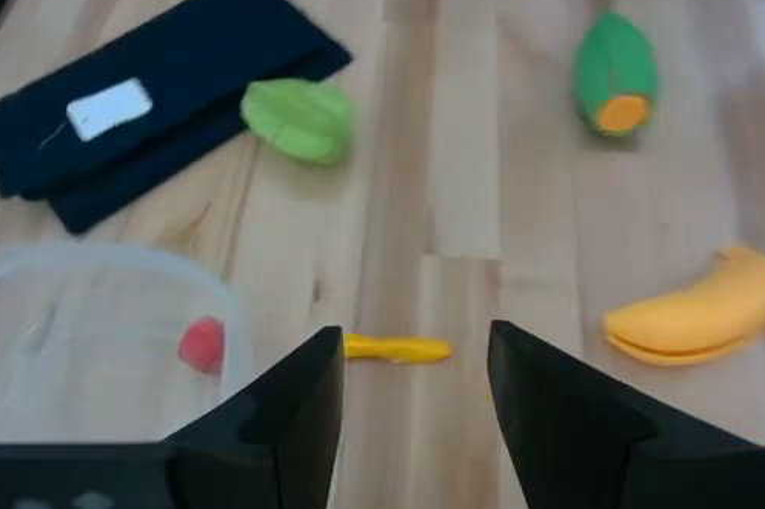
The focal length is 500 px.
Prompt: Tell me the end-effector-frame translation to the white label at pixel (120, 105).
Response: Left 18.2 cm, then up 3.8 cm, then forward 26.3 cm.

